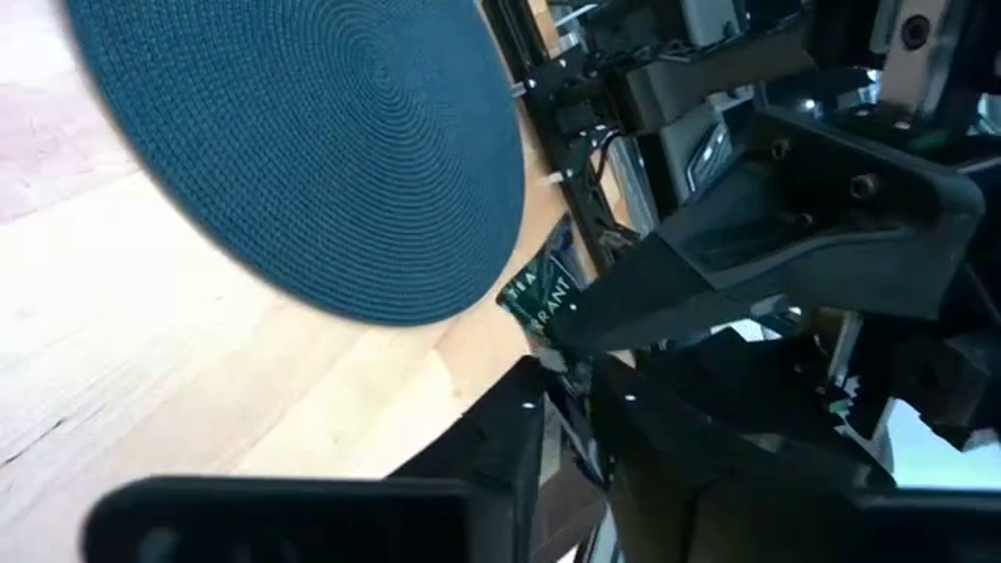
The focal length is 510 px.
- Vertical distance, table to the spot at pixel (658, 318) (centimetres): 23
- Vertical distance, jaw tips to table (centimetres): 21
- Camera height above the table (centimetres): 26
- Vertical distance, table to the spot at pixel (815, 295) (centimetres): 26
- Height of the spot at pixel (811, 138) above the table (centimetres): 26
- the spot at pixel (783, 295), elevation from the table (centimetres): 25
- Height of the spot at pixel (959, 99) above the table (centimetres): 29
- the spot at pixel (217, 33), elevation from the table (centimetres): 0
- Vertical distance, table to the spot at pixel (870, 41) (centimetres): 28
